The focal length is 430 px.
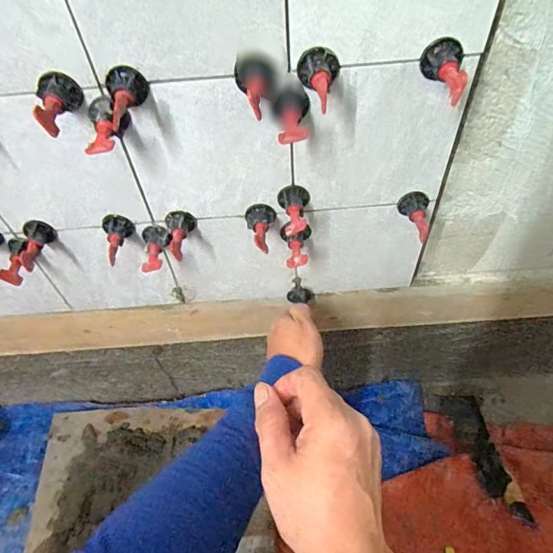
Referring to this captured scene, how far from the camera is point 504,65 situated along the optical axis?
0.36 meters

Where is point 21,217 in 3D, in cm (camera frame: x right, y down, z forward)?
(-26.3, -6.0, 44.0)

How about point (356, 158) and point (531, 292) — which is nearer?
point (356, 158)

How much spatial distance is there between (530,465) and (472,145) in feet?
2.00

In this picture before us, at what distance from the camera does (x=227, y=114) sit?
0.36 meters

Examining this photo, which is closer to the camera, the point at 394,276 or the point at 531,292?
the point at 394,276

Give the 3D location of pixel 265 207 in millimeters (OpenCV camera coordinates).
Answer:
(-11, -72, 446)

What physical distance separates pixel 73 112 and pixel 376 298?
418 mm

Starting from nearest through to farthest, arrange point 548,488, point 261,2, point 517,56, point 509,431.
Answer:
point 261,2 < point 517,56 < point 548,488 < point 509,431

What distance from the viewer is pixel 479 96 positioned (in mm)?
384

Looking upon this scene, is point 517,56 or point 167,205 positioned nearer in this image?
point 517,56

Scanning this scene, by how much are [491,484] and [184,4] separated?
2.634 feet

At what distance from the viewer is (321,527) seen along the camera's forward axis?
0.25 metres

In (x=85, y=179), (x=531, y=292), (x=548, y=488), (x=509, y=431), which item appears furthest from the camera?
(x=509, y=431)

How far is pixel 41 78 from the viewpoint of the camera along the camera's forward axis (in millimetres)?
328

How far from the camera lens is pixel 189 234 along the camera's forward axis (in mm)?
471

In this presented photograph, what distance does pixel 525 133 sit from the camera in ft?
1.36

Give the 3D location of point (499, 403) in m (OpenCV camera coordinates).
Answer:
(0.447, 0.254, 0.858)

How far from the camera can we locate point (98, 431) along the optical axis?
0.85 m

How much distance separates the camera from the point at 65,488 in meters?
0.77

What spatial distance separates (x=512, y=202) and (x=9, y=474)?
3.136 feet

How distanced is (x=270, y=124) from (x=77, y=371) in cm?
60.1

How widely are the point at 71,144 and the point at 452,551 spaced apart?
0.80 metres
